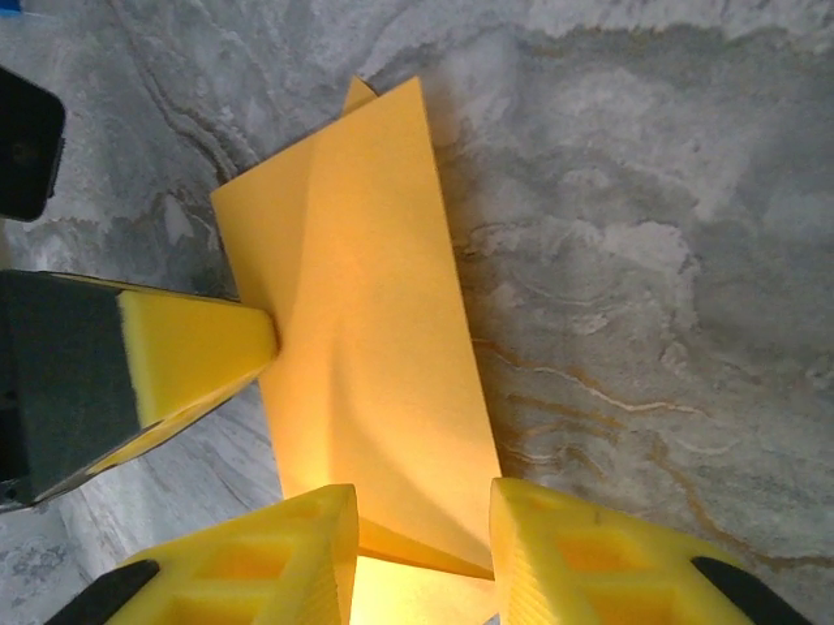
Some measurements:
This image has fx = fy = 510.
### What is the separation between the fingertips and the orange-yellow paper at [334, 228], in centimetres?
6.5

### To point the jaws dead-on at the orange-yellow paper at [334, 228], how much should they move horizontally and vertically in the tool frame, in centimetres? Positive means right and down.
-2.1, -3.9

